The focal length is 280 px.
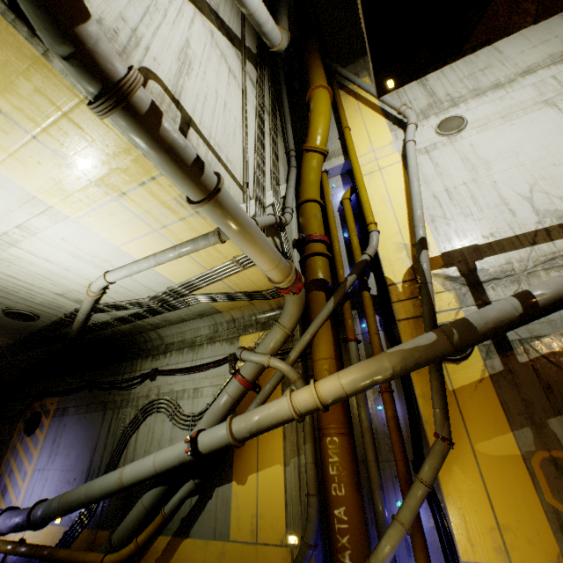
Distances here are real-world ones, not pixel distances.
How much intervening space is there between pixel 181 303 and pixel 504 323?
6.99 meters

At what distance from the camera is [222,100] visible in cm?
647

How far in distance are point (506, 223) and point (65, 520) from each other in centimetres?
1388

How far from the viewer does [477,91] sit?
8.55 metres

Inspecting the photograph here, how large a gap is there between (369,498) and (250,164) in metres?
7.78

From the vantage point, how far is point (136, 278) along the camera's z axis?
6.70 m

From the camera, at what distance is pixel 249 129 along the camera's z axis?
7688 mm

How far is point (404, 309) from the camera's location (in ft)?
21.4

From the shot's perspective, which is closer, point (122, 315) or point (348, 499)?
point (348, 499)

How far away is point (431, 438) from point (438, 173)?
21.7 feet

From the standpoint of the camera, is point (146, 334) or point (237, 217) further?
point (146, 334)

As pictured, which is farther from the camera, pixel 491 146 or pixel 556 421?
pixel 491 146

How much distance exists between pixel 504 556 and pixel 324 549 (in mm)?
3035

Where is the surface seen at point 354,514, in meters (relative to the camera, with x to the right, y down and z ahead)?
(1.32, 4.18, 5.05)

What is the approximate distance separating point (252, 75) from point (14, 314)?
33.7 ft

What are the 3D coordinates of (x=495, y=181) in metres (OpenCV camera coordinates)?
(5.29, -2.47, 6.96)

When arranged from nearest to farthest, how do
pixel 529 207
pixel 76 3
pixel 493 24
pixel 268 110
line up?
1. pixel 76 3
2. pixel 493 24
3. pixel 529 207
4. pixel 268 110

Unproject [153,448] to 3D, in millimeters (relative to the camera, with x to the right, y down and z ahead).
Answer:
(-3533, 4601, 7770)

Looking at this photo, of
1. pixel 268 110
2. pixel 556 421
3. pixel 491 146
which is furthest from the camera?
pixel 268 110

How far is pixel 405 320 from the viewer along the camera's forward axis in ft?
20.9

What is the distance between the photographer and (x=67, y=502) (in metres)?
6.69

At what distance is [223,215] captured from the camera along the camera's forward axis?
4.29 meters

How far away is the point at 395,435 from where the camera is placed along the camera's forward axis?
5496mm
